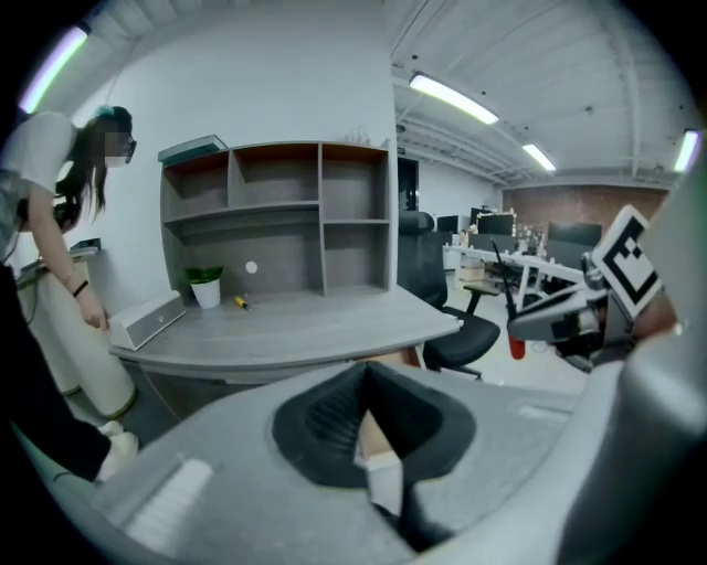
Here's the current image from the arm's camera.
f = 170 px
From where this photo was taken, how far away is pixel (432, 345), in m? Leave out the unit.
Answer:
0.680
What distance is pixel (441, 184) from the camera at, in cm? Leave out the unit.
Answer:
313.5
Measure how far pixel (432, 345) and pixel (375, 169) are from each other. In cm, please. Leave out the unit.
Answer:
81.1
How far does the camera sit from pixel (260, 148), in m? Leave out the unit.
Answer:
0.426
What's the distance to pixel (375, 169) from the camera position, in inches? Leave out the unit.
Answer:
24.9
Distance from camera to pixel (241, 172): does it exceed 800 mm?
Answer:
no
